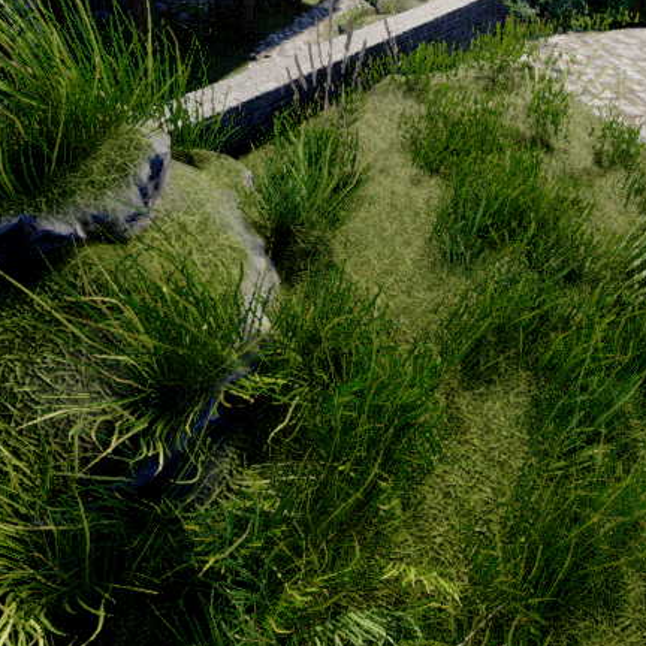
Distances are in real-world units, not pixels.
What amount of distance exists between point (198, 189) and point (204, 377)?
1.60m

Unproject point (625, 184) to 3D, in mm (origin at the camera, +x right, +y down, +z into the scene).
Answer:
(3349, -1527, 4948)

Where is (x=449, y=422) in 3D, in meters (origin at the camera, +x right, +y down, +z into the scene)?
(0.80, 0.62, 2.91)

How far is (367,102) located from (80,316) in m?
4.76

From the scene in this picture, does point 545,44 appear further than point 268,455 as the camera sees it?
Yes

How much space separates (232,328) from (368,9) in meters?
19.2

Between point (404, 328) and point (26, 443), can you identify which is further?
point (404, 328)

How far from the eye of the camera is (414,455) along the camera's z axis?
2745 millimetres

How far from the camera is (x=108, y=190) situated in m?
2.87

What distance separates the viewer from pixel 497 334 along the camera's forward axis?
343 cm

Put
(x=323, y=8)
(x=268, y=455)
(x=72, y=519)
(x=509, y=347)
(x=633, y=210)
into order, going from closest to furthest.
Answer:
1. (x=72, y=519)
2. (x=268, y=455)
3. (x=509, y=347)
4. (x=633, y=210)
5. (x=323, y=8)

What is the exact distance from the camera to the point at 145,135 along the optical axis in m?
3.09

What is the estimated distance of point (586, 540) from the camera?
227 centimetres

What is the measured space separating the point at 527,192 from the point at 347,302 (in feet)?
8.02

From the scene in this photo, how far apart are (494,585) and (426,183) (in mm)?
3715

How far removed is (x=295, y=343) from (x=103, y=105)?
1.85 metres

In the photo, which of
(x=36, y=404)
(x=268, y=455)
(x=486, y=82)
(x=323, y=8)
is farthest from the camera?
(x=323, y=8)

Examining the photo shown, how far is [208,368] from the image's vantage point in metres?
2.49

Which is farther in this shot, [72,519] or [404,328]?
[404,328]

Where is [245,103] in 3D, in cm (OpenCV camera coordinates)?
(-84, -251, 566)

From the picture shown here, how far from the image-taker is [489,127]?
5.38 meters

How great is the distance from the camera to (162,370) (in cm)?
254

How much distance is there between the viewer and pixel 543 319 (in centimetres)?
357
